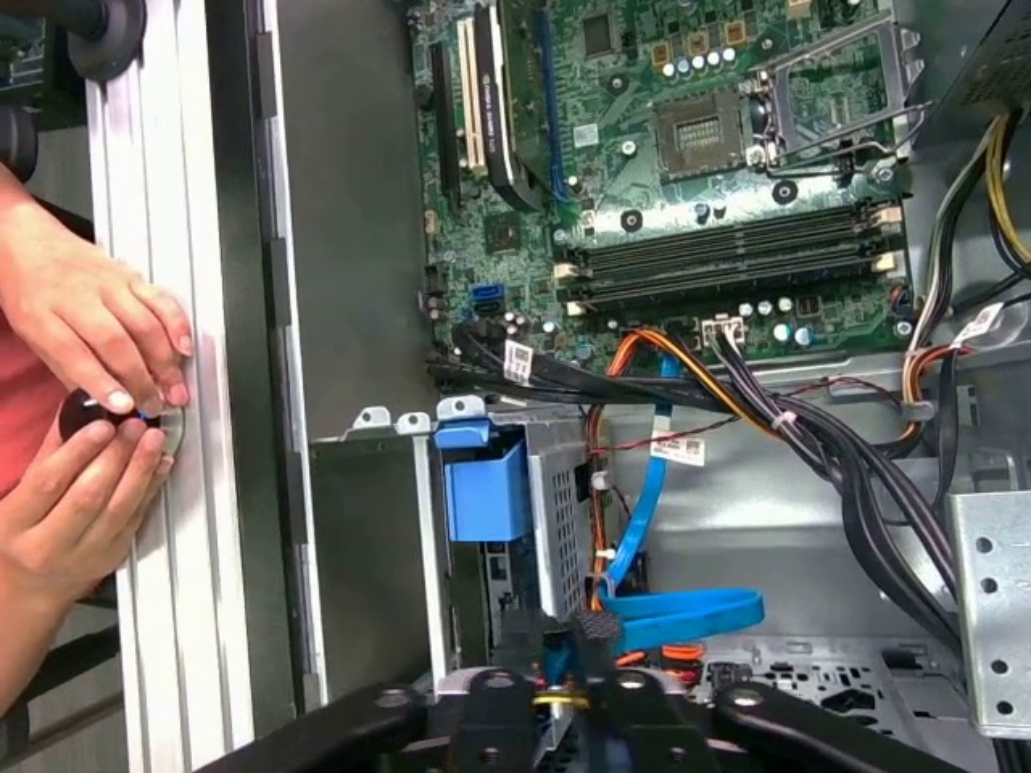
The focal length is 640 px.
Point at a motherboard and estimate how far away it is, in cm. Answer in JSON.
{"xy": [674, 165], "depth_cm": 32.8}
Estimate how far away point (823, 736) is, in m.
0.097
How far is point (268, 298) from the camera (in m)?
0.223
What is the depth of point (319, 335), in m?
0.242
